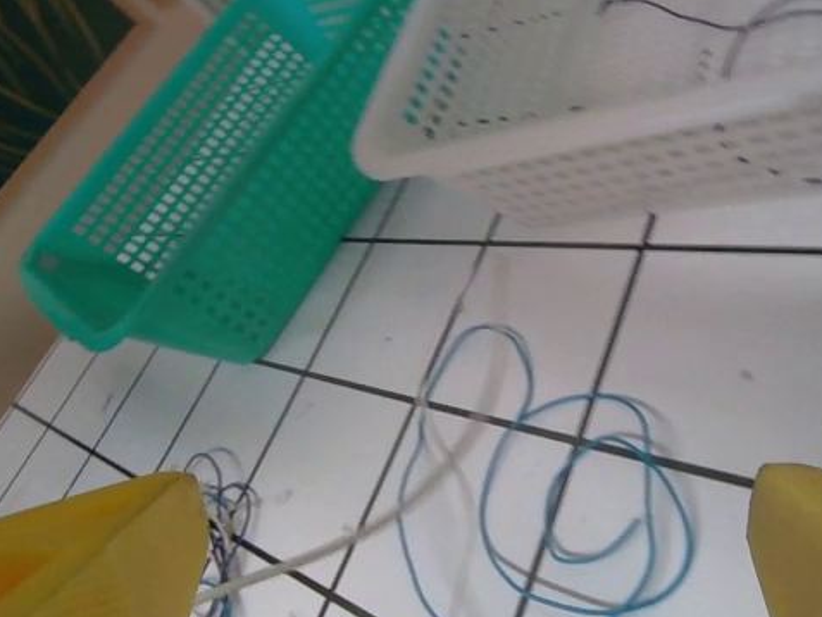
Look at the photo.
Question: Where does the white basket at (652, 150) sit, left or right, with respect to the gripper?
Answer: It's right for the white basket at (652, 150).

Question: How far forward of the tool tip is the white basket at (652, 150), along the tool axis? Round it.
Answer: Close to 0.19 m.

